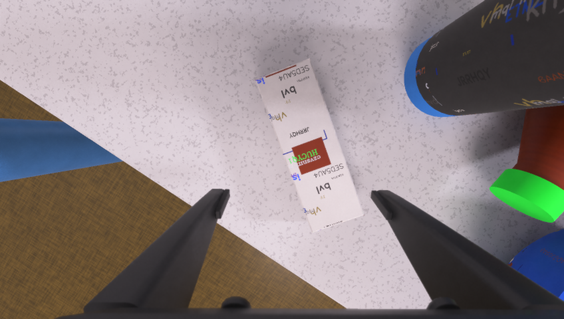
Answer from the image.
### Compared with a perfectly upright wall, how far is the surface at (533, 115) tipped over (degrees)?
16

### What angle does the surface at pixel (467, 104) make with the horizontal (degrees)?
90

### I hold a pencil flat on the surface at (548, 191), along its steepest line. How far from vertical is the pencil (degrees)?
67

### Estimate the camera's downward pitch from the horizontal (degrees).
84

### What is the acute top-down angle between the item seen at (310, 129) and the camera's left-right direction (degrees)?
70

